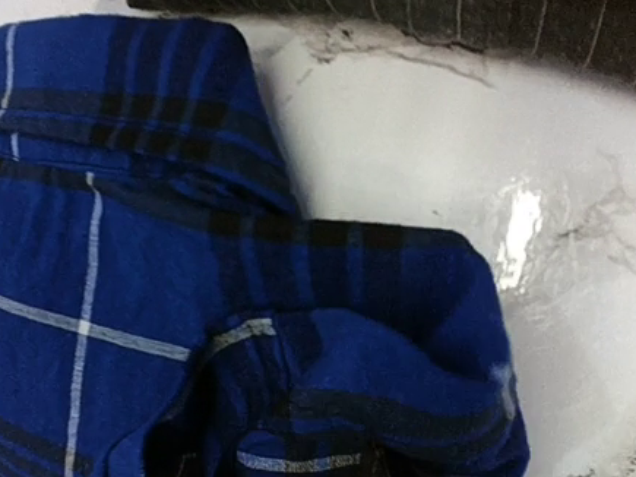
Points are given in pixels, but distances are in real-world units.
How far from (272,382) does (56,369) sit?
0.07 meters

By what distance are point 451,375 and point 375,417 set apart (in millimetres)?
16

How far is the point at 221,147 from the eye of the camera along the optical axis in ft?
0.36

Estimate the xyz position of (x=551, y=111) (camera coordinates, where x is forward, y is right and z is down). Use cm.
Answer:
(10.8, 5.5, -2.9)

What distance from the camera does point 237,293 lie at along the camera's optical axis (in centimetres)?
10.8

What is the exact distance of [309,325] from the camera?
10.0 centimetres

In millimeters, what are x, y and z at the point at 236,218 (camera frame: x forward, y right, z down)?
(109, -18, -4)

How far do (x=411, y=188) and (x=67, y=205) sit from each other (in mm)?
89

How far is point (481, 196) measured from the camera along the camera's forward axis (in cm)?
11.0

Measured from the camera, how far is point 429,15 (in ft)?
0.33

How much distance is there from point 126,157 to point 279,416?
7.0 cm

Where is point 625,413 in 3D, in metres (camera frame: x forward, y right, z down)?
(0.090, 0.066, 0.037)

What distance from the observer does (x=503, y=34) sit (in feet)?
0.32

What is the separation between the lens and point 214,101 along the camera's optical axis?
10.9 centimetres

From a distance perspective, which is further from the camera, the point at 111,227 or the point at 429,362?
the point at 111,227

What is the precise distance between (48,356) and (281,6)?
0.374 feet

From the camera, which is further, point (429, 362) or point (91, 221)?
point (91, 221)

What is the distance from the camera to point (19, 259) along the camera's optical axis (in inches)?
4.91

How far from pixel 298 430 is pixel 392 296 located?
3.2 cm

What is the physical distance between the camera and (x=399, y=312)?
100 mm

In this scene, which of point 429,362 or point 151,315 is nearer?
point 429,362
